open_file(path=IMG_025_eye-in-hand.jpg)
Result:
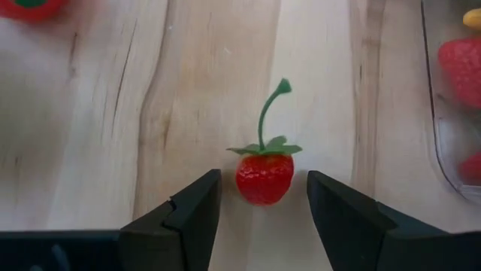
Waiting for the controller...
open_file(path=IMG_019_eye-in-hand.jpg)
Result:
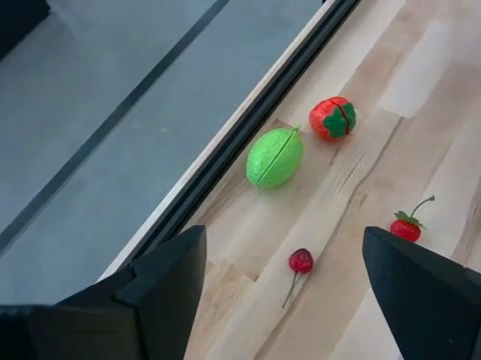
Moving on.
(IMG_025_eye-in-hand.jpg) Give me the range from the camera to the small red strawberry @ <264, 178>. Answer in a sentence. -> The camera is separated from the small red strawberry @ <264, 178> by 9.4 cm.
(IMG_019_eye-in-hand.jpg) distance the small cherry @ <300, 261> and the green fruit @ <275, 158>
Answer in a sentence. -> A string stretched from the small cherry @ <300, 261> to the green fruit @ <275, 158> would measure 9.8 cm.
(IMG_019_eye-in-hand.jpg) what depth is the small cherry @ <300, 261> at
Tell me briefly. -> The small cherry @ <300, 261> sits 28.6 cm from the camera.
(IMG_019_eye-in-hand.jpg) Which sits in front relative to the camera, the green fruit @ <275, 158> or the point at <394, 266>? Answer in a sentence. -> Comparing how far the green fruit @ <275, 158> and the point at <394, 266> are from the camera, the nearer is the point at <394, 266>.
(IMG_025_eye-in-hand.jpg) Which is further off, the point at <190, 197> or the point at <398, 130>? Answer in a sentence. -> Of the point at <190, 197> and the point at <398, 130>, the one sitting further away is the point at <398, 130>.
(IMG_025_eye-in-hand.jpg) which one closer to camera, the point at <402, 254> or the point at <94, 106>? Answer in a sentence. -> Checking the point at <402, 254> against the point at <94, 106>, the one with less depth is the point at <402, 254>.
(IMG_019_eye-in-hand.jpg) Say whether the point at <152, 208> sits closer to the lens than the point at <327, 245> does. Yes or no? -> No
